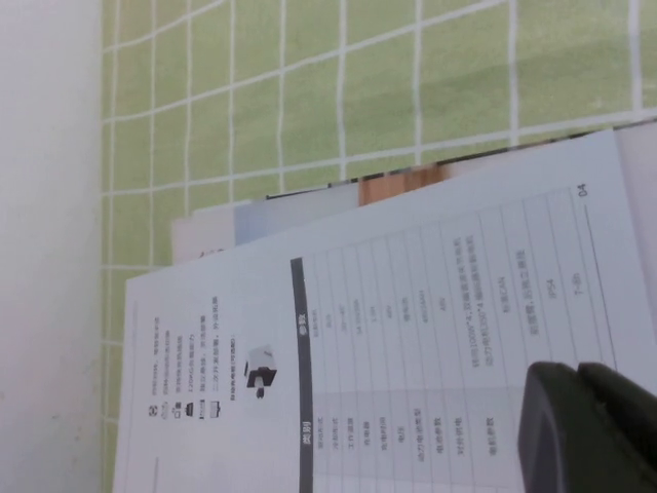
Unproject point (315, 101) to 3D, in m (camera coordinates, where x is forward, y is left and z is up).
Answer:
(0.326, 0.005, 0.081)

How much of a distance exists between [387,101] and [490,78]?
2.11 inches

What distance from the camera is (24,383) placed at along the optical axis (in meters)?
0.375

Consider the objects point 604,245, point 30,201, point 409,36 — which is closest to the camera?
point 604,245

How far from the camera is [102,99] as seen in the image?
0.425 metres

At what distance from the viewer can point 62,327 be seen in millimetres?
394

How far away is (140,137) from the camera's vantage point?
1.442 feet

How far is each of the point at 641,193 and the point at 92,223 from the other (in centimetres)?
33.1

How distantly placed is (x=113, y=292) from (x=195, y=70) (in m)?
0.161

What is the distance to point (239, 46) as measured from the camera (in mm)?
377

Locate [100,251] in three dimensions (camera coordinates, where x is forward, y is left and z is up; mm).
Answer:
(417, 150, 3)

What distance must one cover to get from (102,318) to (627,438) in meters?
0.387

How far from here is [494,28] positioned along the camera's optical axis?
0.828ft

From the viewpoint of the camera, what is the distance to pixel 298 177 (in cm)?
33.0

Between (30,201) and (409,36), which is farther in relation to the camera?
(30,201)

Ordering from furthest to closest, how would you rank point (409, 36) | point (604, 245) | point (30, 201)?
point (30, 201)
point (409, 36)
point (604, 245)

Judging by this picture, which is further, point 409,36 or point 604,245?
point 409,36

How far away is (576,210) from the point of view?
0.699 feet

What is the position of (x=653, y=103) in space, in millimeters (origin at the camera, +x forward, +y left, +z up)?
(206, -109, 50)

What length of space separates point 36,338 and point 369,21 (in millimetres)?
269

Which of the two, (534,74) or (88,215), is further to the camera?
(88,215)

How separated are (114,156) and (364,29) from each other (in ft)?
0.727

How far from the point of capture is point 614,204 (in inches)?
8.02
